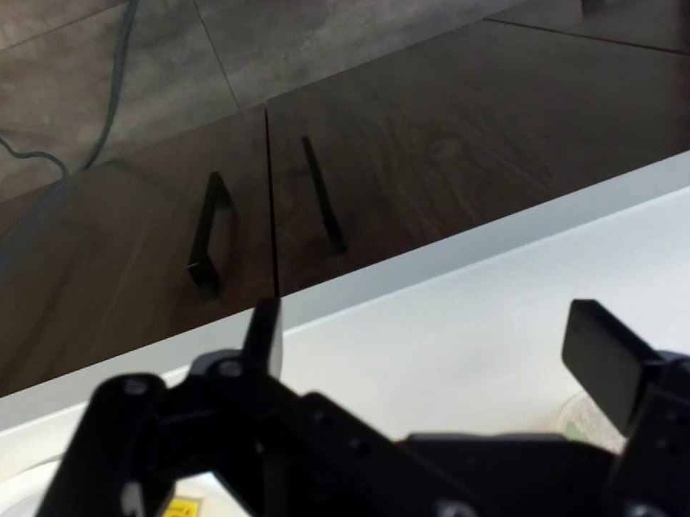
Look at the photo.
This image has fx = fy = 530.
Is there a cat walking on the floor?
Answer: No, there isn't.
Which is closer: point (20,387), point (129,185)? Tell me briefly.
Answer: Point (20,387), I think.
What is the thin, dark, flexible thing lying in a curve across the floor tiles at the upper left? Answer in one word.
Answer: Cable
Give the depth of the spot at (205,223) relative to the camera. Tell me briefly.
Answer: Depth: 47.1 cm.
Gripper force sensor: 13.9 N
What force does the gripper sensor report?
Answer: The gripper force sensor reads 13.9 N.
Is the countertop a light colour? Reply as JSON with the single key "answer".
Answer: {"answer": "yes"}
